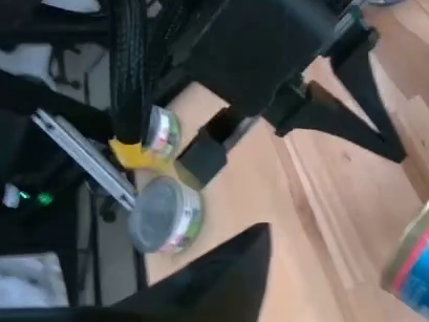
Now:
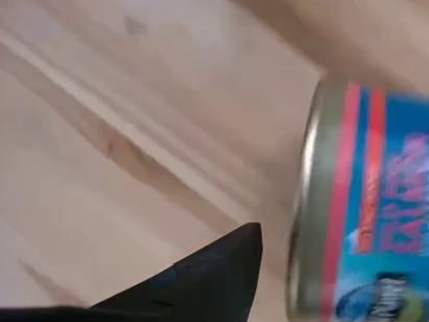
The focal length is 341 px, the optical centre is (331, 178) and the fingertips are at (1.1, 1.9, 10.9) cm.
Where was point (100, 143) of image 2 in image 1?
[297, 202]
